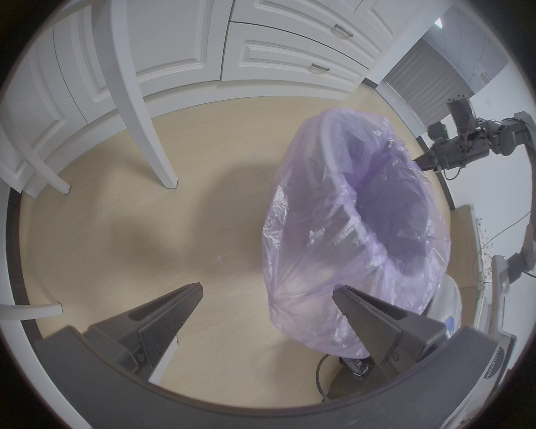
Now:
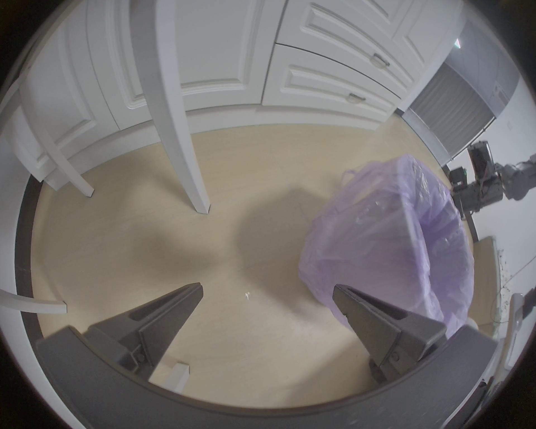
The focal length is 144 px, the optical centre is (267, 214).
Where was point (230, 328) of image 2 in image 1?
[208, 292]
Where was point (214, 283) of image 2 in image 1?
[188, 251]
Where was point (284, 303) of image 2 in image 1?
[255, 262]
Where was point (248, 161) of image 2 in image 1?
[212, 136]
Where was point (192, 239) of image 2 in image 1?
[164, 214]
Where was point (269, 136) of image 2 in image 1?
[232, 110]
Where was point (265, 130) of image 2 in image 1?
[228, 105]
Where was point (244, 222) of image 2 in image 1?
[210, 192]
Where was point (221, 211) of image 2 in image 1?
[188, 184]
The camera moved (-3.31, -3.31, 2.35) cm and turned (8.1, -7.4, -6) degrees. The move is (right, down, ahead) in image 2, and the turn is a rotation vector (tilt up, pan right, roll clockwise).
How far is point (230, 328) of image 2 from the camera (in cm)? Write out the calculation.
In image 1: (208, 292)
Lens distortion: too large to triangulate
Depth ≈ 21.4 cm
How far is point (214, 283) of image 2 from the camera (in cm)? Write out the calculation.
In image 1: (188, 251)
Lens distortion: too large to triangulate
Depth ≈ 24.3 cm
